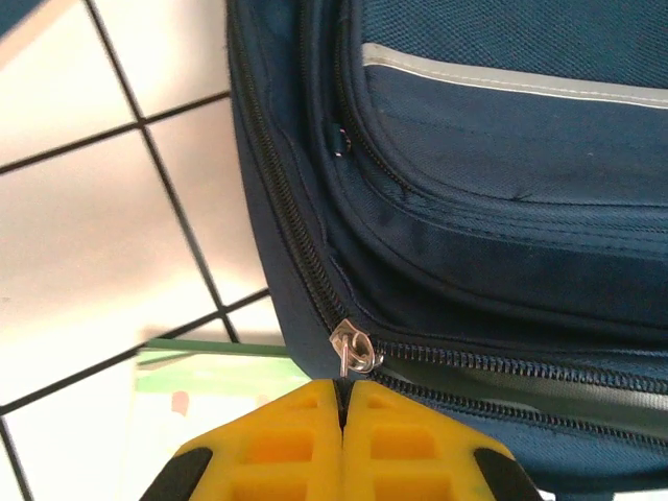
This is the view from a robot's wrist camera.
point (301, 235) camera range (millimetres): 130
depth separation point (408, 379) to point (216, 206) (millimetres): 84
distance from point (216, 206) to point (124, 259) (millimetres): 48
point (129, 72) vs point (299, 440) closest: point (299, 440)
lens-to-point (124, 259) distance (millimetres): 188
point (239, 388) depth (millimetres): 187
